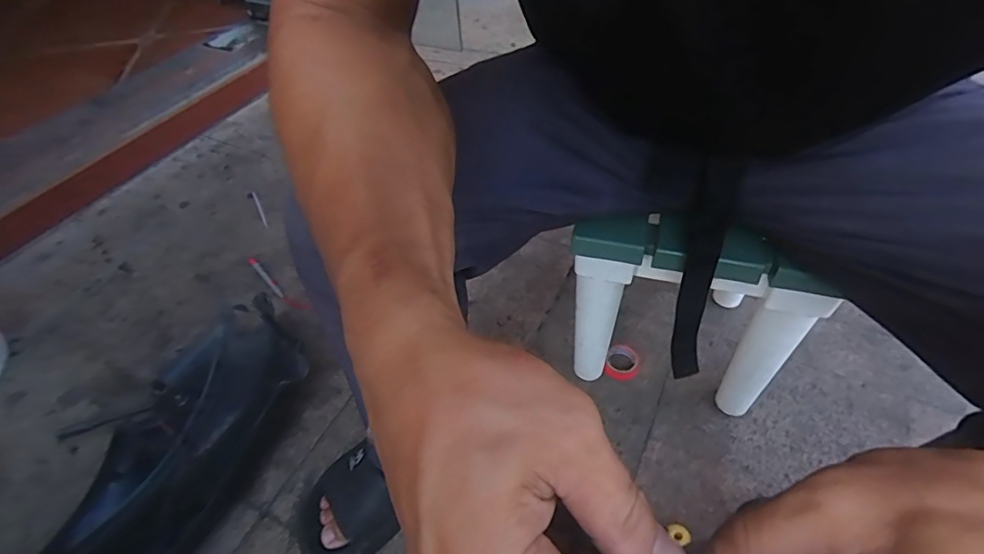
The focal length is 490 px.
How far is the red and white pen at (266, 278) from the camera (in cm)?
87.5
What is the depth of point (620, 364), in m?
0.716
